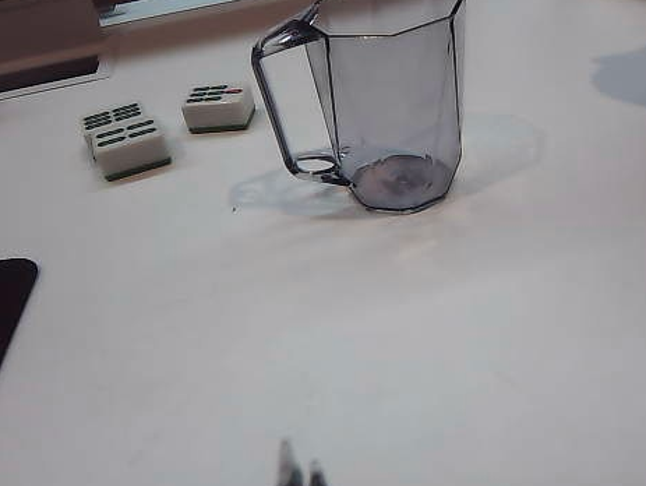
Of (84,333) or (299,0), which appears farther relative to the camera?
(299,0)

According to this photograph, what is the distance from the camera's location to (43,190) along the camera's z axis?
0.430m

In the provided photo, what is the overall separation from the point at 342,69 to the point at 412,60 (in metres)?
0.032

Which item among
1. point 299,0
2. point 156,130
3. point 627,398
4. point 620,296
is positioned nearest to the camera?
point 627,398

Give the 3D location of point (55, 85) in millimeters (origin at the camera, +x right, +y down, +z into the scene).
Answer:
(-236, -139, 577)

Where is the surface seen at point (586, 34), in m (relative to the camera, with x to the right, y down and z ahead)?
(0.210, -0.166, 0.494)

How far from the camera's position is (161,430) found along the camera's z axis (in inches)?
10.16

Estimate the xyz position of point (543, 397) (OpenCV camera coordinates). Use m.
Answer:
(0.084, 0.059, 0.239)

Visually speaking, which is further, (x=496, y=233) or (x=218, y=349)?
(x=496, y=233)

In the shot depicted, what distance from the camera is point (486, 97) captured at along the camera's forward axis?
0.438 meters

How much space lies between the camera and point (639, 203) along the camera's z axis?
0.319 meters

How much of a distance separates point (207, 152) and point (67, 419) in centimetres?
21.4

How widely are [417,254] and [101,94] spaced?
354 mm

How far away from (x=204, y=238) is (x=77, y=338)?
3.32 inches

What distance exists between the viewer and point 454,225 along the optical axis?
33.1 centimetres

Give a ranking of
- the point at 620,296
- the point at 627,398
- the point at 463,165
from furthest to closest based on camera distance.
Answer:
the point at 463,165 → the point at 620,296 → the point at 627,398

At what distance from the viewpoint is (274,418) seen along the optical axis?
0.253 m

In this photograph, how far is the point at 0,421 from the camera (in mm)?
277

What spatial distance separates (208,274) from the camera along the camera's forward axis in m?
0.331

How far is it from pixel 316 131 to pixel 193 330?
0.612ft

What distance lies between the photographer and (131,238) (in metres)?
0.369

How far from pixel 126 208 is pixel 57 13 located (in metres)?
0.352

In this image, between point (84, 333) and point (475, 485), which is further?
point (84, 333)
